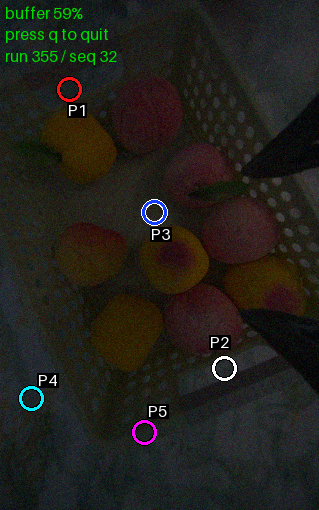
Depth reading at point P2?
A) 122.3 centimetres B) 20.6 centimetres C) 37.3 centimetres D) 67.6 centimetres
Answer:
B)
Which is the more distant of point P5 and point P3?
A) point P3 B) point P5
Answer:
A)
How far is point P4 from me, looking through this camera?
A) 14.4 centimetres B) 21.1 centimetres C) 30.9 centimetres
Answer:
B)
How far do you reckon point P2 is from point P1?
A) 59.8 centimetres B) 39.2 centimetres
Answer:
B)
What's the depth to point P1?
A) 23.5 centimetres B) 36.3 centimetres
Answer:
A)
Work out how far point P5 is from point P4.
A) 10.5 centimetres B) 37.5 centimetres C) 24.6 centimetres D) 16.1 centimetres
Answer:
D)
